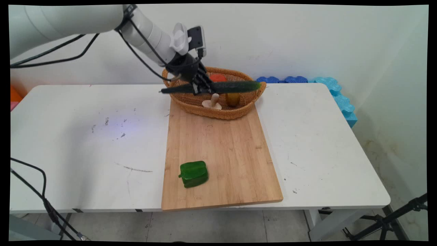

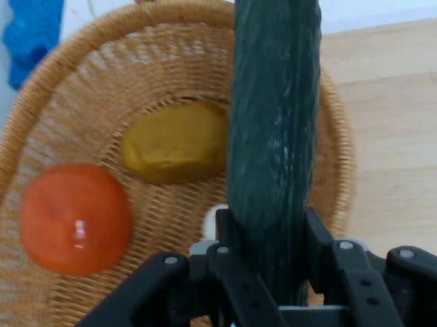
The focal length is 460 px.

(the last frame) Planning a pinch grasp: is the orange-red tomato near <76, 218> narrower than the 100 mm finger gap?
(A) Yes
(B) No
(A) Yes
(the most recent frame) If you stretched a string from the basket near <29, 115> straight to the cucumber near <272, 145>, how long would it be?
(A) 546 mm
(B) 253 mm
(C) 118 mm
(B) 253 mm
